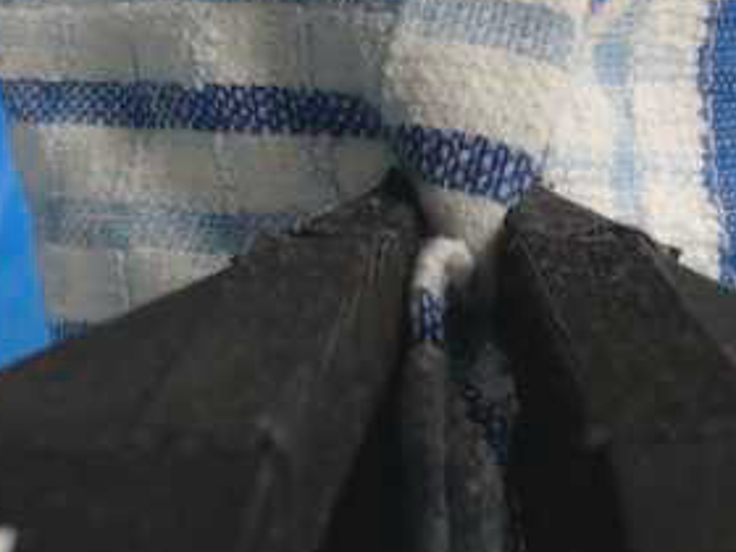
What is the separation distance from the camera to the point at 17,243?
0.588 m

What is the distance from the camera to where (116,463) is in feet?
0.310

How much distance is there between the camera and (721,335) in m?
0.114

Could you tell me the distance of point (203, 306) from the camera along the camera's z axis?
0.123m

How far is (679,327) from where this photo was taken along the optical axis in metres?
0.116
